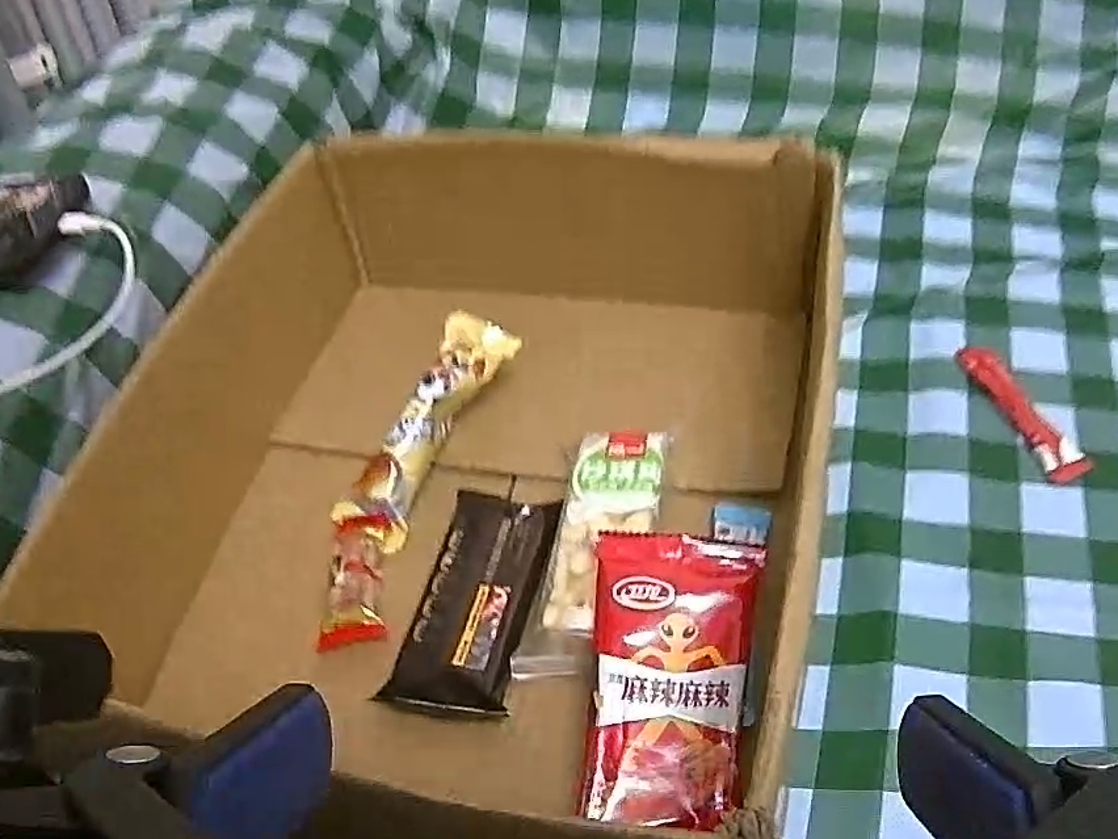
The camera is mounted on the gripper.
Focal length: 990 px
1. Quick check: is the dark brown bar near [475, 604] narrow enough for fingers that open to 20mm?
no
2. Someone wants to drag the small red candy near [357, 598] to the red bar near [1026, 414]. Do they drag it right or left in the picture?
right
3. Down or up in the picture: which way must the red snack pack near [672, 683] go to end up at the long yellow-white stick near [429, 420]?
up
4. the spot where the red bar near [1026, 414] is: what camera-relative move (left/right, up/down, forward/back) gets the red snack pack near [672, 683] there? In mm, please. No need to be exact.
right: 191mm, up: 104mm and forward: 130mm
5. Along the horizontal axis of the image, is the long yellow-white stick near [429, 420] left or right of the red bar near [1026, 414]?
left
6. What horizontal direction, left or right, takes the red snack pack near [672, 683] to the dark brown bar near [475, 604] in this picture?
left
7. To place the open cardboard box near [823, 381] at the red bar near [1026, 414], which direction across the image would it travel, left or right?
right
